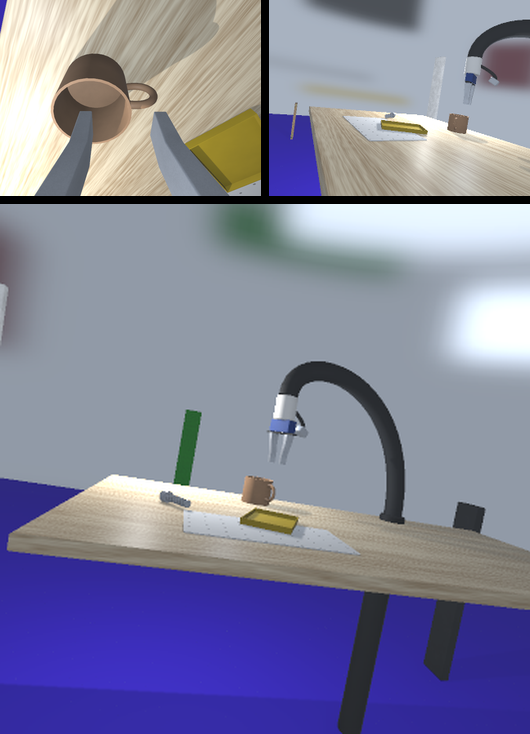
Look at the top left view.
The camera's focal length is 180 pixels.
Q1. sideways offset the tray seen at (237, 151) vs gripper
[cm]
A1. right 23.6

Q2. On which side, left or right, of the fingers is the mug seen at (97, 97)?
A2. left

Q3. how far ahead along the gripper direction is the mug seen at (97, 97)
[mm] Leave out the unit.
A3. 135

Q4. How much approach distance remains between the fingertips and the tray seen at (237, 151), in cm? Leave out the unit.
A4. 13.7

